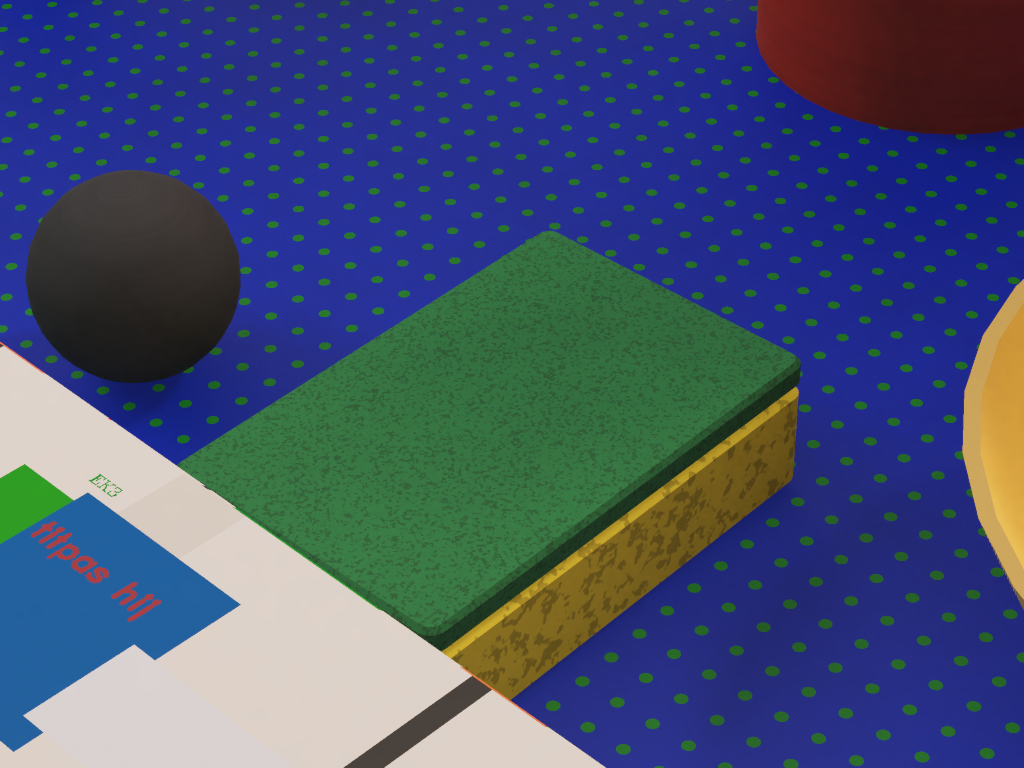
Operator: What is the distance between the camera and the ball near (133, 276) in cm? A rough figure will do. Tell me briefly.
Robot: The ball near (133, 276) is at a depth of 50cm.
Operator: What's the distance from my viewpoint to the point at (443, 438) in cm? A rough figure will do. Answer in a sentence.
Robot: In this image, the depth of the point at (443, 438) is roughly 47cm.
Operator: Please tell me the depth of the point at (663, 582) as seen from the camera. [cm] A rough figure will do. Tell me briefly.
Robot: The camera is separated from the point at (663, 582) by 48cm.
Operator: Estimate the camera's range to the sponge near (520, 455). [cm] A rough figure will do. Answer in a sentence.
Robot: The distance between the lens and the sponge near (520, 455) is 46cm.
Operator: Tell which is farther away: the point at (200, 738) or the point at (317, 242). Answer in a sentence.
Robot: Measured from the camera, the farther of the point at (200, 738) and the point at (317, 242) is the point at (317, 242).
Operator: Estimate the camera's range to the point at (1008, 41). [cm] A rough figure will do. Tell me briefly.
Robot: The point at (1008, 41) sits 59cm from the camera.
